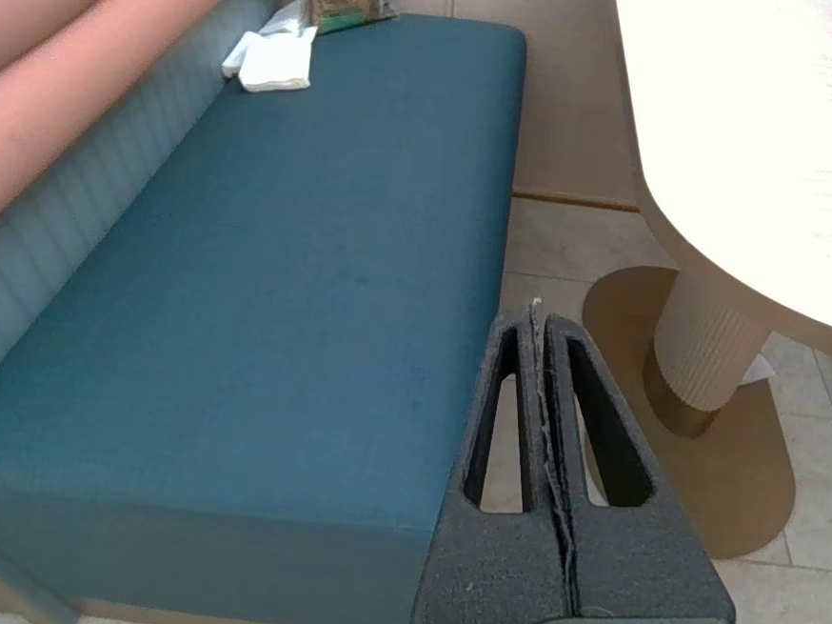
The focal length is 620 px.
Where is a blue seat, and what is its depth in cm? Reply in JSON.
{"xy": [194, 453], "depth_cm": 60.6}
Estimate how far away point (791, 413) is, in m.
1.251
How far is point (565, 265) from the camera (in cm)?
153.9
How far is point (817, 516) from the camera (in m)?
1.105
